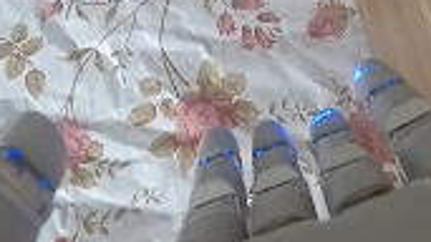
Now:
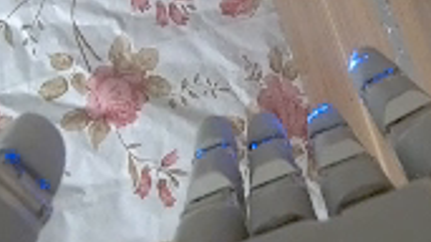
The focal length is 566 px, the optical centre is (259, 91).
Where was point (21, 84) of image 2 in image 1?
[111, 111]
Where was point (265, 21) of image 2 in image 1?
[354, 42]
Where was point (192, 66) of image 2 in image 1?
[280, 90]
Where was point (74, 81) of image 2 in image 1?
[162, 107]
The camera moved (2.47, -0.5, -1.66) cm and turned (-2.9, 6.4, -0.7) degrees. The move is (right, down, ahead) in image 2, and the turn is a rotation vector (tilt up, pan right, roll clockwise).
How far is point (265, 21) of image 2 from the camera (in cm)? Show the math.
Same point in image 1: (354, 42)
Lens distortion: small, but non-square pixels can throw off triangulation
Depth ≈ 54.2 cm
